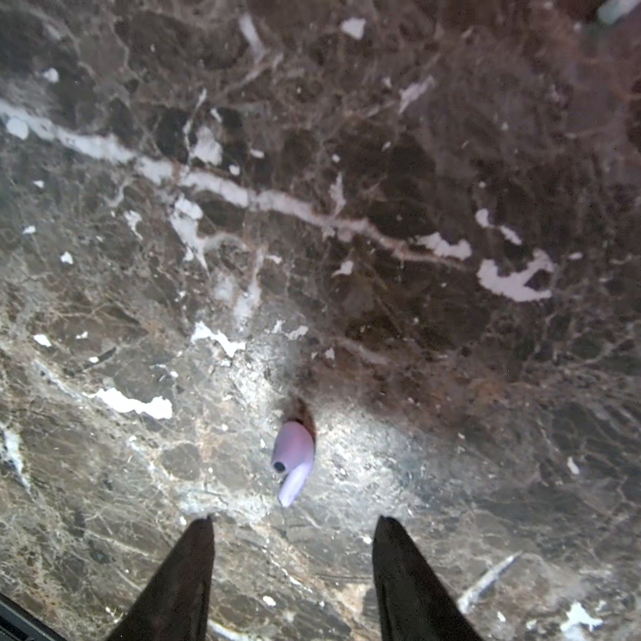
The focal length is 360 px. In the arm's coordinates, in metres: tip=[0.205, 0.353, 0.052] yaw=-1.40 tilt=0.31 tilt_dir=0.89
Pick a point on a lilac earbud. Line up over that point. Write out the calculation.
Lilac earbud: pixel (292, 444)
Spot straight below the gripper: (305, 468)
Gap right in the picture ~ -0.004 m
Gap up in the picture ~ 0.009 m
Picture right, in the arm's axes = (cos(yaw), sin(yaw)) = (cos(-1.40), sin(-1.40)) = (0.170, -0.985)
Picture up, in the arm's axes = (-sin(yaw), cos(yaw)) = (0.985, 0.170)
Move = gap right * picture right + gap up * picture up = -0.004 * (0.170, -0.985) + 0.009 * (0.985, 0.170) = (0.008, 0.005) m
Target = tip + move = (0.205, 0.353) + (0.008, 0.005) = (0.213, 0.358) m
Distance to move = sqrt(0.008**2 + 0.005**2) = 0.009 m
Lined up before the move (within 0.02 m)? 0.009 < 0.02, so yes
